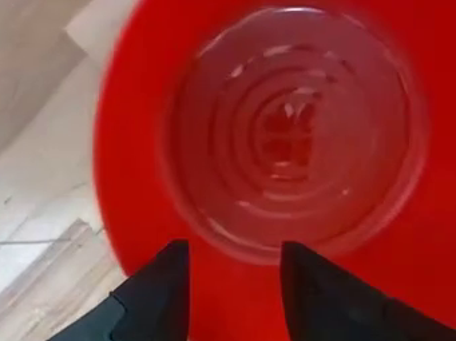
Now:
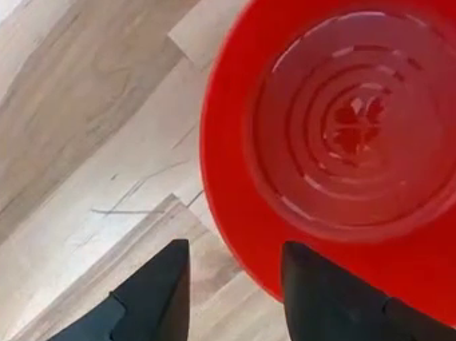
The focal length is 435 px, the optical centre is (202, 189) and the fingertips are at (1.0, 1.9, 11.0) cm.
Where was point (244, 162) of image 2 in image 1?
[160, 179]
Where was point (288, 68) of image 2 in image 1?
[209, 70]
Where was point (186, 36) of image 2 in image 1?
[88, 32]
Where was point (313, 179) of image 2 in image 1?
[242, 197]
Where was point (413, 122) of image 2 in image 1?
[345, 130]
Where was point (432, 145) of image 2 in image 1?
[365, 155]
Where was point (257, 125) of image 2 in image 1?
[173, 136]
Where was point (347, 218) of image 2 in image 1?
[281, 239]
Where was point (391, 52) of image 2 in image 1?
[322, 54]
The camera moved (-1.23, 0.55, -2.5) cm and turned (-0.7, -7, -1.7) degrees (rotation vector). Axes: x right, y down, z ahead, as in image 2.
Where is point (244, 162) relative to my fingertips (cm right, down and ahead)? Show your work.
Match in image 1: (160, 179)
Lens distortion: small
With the camera's turn undone = (160, 179) rotated by (0.7, 7, 1.7) degrees = (214, 173)
Parallax in x = 214 - 244 = -30 px
Pixels from centre = 214 - 202 = 12 px
Depth = (focal length * move right - pixels from centre * move ahead) / parallax = (435 * (-1.23) - 12 * (-2.5)) / (-30) = (-535.05 - (-30)) / (-30) = -505.05 / (-30) = 16.8 cm
Right of the camera = (x - centre x) * depth / focal length = (244 - 202) * 16.8 / 435 = 1.6 cm
Down from the camera = (y - centre y) * depth / focal length = (162 - 189) * 16.8 / 435 = -1.0 cm
From the fingertips = (right, down, depth) - fingertips = (1.6, -1.0, 16.8) - (1.0, 1.9, 11.0) = (0.6, -2.9, 5.8) cm
Between the fingers? no
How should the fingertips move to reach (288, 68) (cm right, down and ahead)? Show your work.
Match in image 1: (209, 70)
Lens distortion: small
With the camera's turn undone = (209, 70) rotated by (0.7, 7, 1.7) degrees = (266, 64)
Parallax in x = 266 - 288 = -22 px
Pixels from centre = 266 - 202 = 64 px
Depth = (focal length * move right - pixels from centre * move ahead) / parallax = (435 * (-1.23) - 64 * (-2.5)) / (-22) = (-535.05 - (-160)) / (-22) = -375.05 / (-22) = 17.0 cm
Right of the camera = (x - centre x) * depth / focal length = (288 - 202) * 17.0 / 435 = 3.4 cm
Down from the camera = (y - centre y) * depth / focal length = (68 - 189) * 17.0 / 435 = -4.7 cm
From the fingertips = (right, down, depth) - fingertips = (3.4, -4.7, 17.0) - (1.0, 1.9, 11.0) = (2.4, -6.6, 6.0) cm
Between the fingers? no
